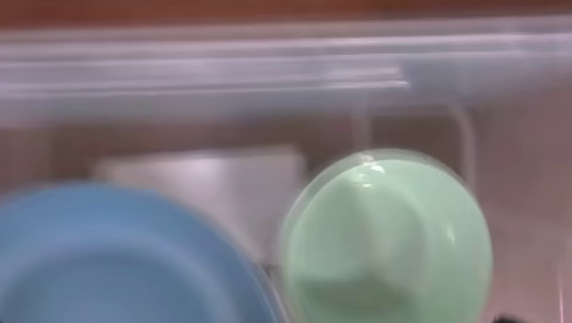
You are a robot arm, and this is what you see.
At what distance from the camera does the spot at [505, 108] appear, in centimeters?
34.1
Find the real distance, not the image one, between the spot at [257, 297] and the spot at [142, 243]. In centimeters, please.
7.1
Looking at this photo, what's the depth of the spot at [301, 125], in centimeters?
31.5
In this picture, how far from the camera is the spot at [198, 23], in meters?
0.306
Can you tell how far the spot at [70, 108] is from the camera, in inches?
11.5
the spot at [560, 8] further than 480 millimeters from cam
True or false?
false
